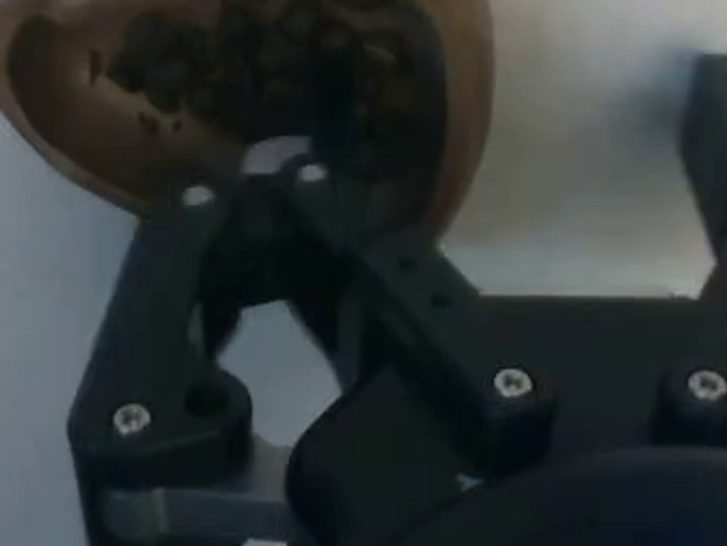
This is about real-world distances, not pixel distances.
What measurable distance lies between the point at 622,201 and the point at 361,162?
0.181 feet

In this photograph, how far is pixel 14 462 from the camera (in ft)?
1.084

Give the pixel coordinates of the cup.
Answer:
[234,61]

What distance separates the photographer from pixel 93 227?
284 mm

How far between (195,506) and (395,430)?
25 millimetres

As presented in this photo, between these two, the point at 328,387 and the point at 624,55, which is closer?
the point at 624,55

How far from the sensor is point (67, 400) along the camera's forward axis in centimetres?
31.6

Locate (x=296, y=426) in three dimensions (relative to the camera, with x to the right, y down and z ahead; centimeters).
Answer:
(-1.6, 3.7, 31.7)

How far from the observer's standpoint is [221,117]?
26.2cm

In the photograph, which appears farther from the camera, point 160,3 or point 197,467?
point 160,3

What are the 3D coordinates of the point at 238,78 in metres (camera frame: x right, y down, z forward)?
(-0.024, -0.038, 0.256)

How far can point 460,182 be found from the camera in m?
0.256

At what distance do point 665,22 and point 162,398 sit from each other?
140 mm

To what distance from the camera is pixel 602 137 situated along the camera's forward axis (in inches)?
10.35

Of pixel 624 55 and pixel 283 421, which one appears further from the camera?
pixel 283 421

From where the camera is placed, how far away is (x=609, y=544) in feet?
0.373

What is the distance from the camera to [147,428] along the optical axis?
0.146 meters

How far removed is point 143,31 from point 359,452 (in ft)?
0.448
